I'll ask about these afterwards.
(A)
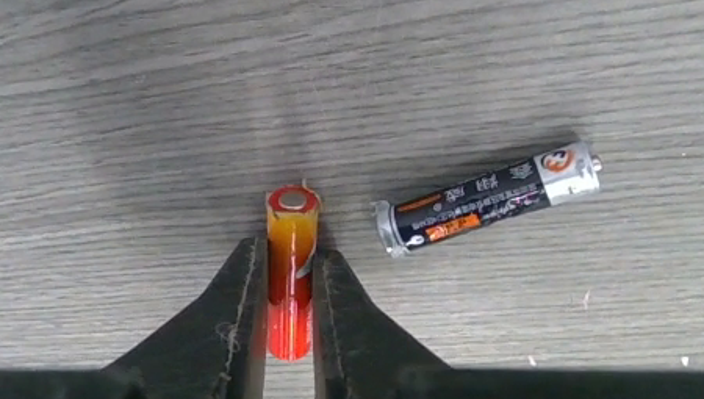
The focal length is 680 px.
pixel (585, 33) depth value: 12 centimetres.
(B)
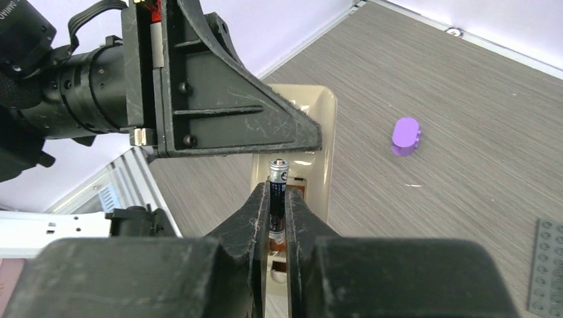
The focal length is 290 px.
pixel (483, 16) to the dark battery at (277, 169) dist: 67 centimetres.
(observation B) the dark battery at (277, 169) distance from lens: 14 centimetres.
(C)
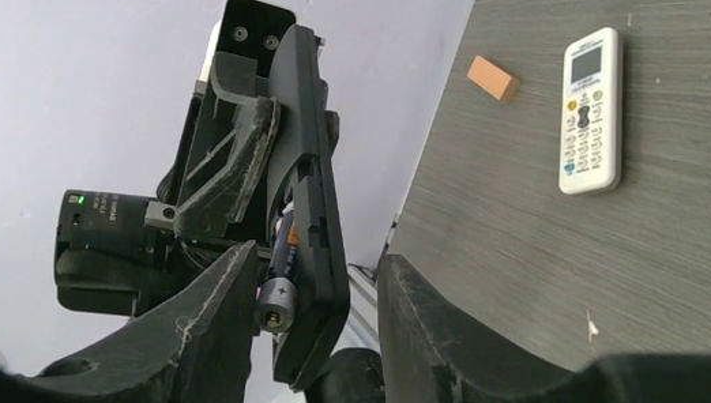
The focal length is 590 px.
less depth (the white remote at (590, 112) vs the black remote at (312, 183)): The black remote.
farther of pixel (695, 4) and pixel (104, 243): Pixel (695, 4).
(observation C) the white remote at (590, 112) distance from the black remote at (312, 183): 36 centimetres.
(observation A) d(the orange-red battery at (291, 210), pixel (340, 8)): 4 centimetres.
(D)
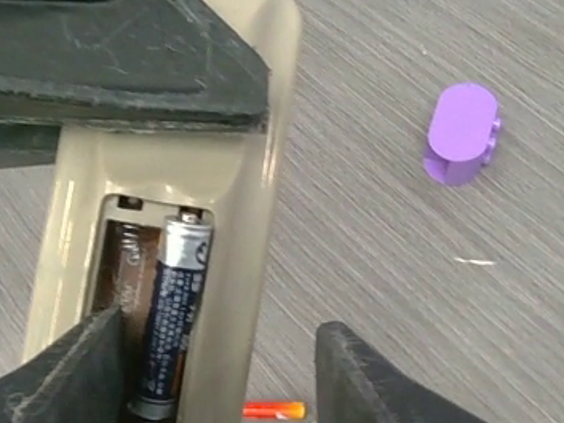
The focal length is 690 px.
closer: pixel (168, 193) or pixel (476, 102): Pixel (168, 193).
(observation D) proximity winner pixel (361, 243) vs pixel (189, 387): Pixel (189, 387).
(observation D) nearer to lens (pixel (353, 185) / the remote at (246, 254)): The remote at (246, 254).
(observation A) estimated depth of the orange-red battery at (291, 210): 13 centimetres.
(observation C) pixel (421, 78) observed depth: 77 centimetres.
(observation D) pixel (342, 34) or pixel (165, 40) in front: Pixel (165, 40).
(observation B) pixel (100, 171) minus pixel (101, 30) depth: 18 centimetres.
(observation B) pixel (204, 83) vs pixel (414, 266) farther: Pixel (204, 83).
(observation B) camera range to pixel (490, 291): 3 centimetres.
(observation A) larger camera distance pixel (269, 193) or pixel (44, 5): Pixel (269, 193).
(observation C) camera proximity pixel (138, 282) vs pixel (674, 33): Pixel (138, 282).
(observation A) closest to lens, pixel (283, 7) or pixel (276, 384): Pixel (283, 7).
